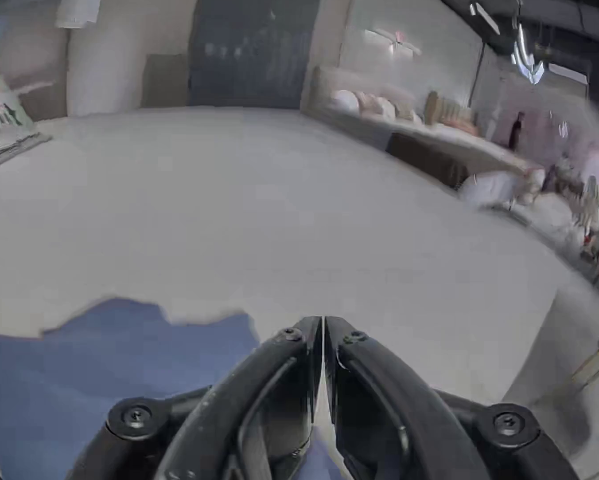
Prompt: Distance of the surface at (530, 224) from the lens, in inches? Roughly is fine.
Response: 90 in

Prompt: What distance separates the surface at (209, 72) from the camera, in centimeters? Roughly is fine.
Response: 221 cm

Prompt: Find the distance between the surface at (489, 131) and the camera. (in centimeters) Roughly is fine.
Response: 483 cm

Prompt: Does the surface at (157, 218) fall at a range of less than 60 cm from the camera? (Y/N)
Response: Y

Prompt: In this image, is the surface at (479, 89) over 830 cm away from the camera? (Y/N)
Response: N

